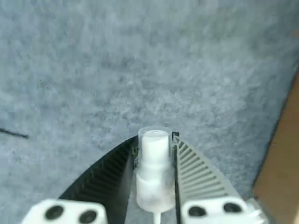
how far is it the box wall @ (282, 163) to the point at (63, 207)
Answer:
11.7 cm
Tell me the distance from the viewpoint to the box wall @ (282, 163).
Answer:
12.1 cm
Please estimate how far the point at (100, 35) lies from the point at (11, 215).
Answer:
13.7 cm
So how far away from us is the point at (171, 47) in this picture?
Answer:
12.3 cm
